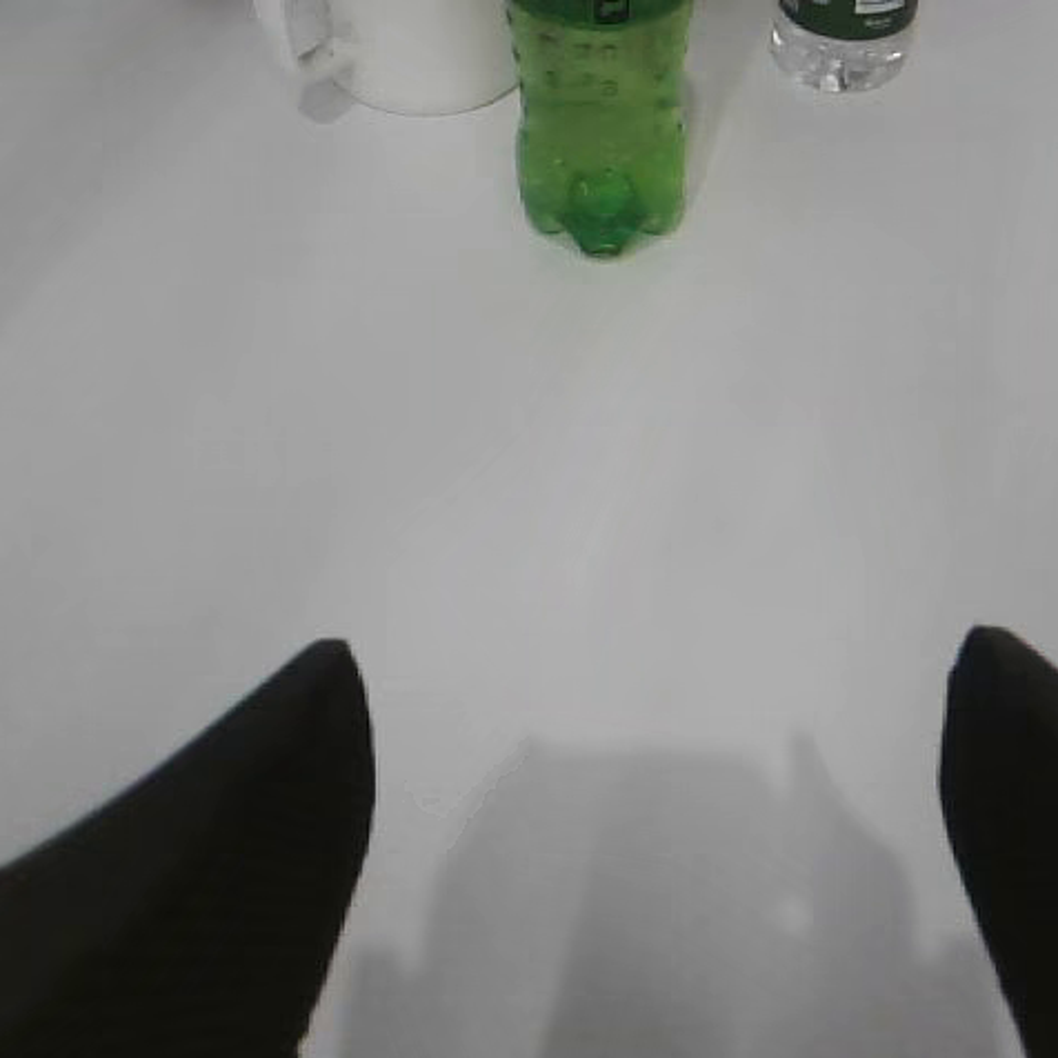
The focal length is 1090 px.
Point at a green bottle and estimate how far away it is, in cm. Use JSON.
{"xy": [599, 61], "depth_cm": 32.5}
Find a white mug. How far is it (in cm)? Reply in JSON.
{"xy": [412, 56], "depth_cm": 40.2}
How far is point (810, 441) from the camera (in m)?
0.339
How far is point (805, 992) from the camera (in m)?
0.254
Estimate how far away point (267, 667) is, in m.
0.297
